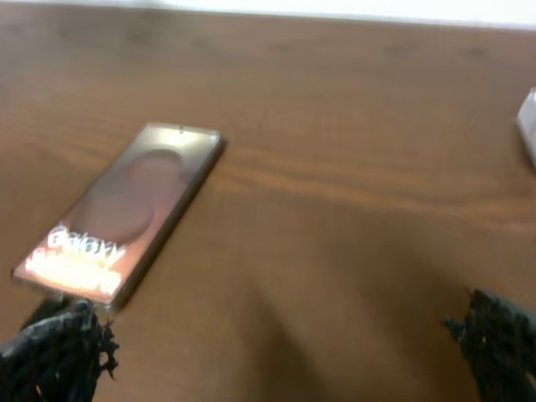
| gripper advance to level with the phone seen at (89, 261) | 11.3 centimetres. |
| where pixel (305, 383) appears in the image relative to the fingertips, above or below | Below. |
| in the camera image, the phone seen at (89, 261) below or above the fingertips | Above. |
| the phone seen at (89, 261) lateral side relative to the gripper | Left. |
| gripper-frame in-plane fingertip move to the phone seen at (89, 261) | 11.3 centimetres left, 5.6 centimetres down. |
